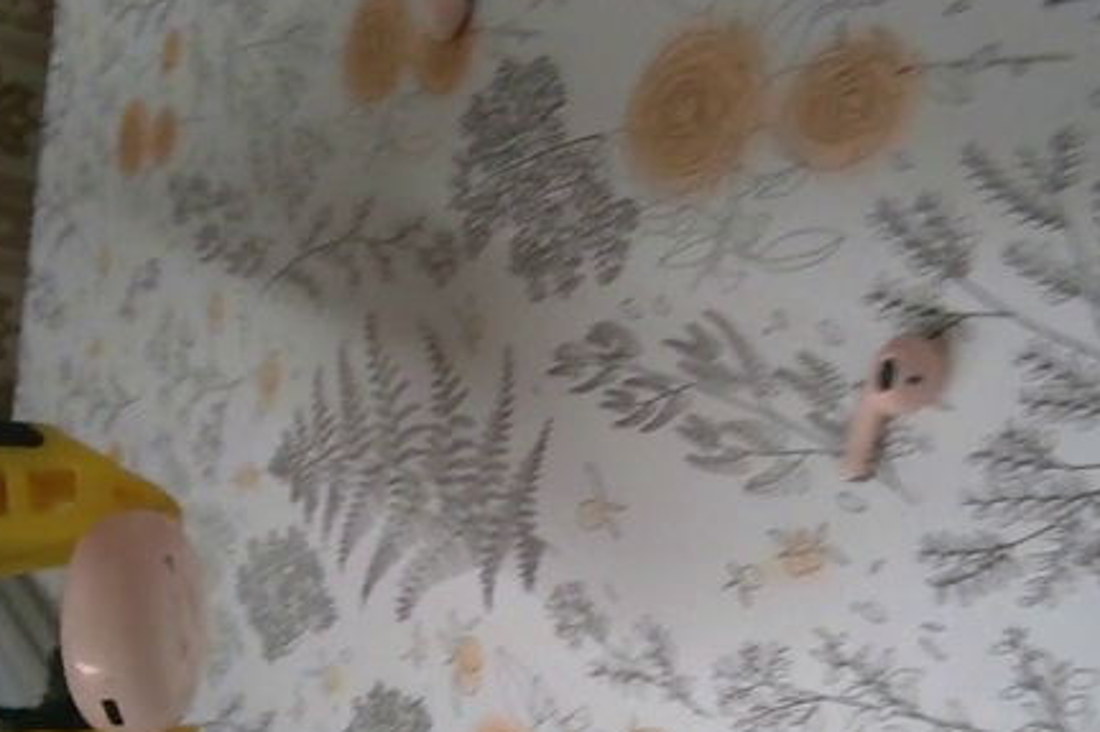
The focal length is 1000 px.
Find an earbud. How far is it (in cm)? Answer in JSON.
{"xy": [909, 368], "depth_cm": 18.9}
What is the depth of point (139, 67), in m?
0.496
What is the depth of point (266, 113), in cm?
39.8
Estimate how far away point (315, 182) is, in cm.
37.2
